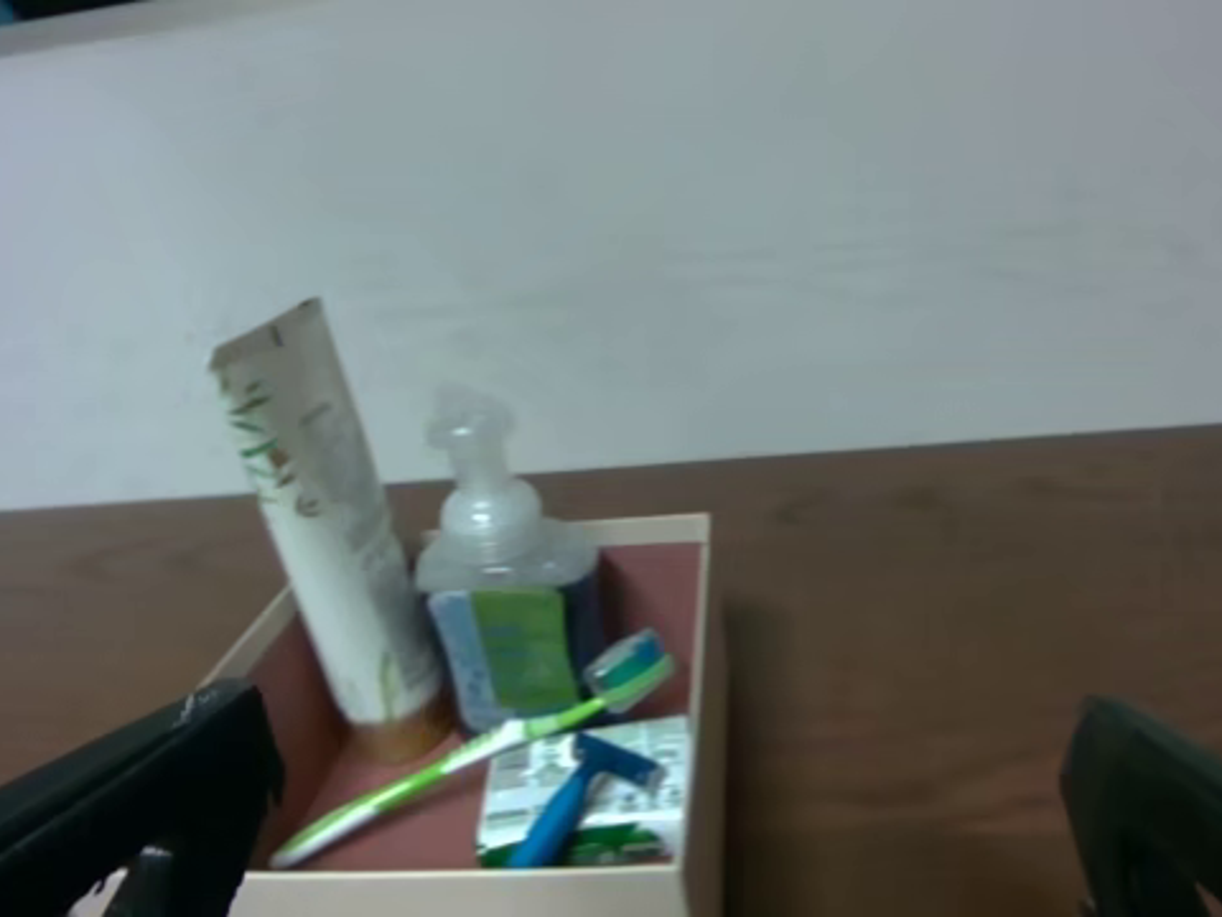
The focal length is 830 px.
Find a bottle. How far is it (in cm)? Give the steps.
Pixel: (507, 561)
Edges: (415, 578), (575, 527)
Size in pixels = √((575 - 415)² + (578 - 527)²) = 168 px
Physical size ≈ 6.9 cm
Depth = focal length · physical size / size in pixels = 830 · 6.9 / 168 = 34.1 cm
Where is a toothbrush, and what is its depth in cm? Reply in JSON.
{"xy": [632, 666], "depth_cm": 34.8}
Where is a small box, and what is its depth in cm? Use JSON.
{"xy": [423, 836], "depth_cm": 34.1}
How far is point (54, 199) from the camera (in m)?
0.61
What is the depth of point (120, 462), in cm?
70.5
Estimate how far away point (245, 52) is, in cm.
55.0
